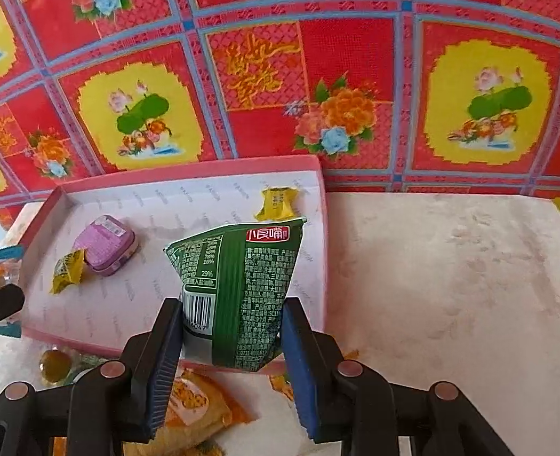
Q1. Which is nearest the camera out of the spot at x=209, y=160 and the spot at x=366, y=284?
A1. the spot at x=366, y=284

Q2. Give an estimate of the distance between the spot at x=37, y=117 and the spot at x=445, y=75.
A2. 0.359 metres

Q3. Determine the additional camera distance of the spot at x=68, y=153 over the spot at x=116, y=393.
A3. 0.214 metres

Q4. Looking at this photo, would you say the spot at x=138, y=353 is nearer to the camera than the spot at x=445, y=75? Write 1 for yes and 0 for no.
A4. 1

